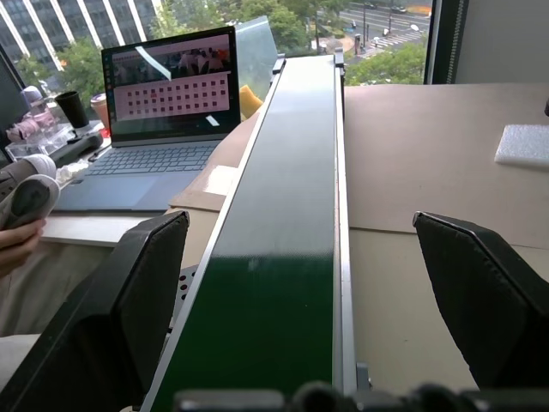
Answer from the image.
| the shoes near (26, 194) distance from viewpoint | 40 centimetres |
| farther-by the surface at (304, 116) vs the surface at (371, 282) | 8 centimetres |
| straight-line distance the shoes near (26, 194) to the surface at (105, 239) | 12 centimetres |
| more remote of the surface at (192, 166) and the surface at (167, 257) | the surface at (192, 166) |
| more distant of the surface at (105, 239) / the surface at (506, 178) | the surface at (105, 239) |
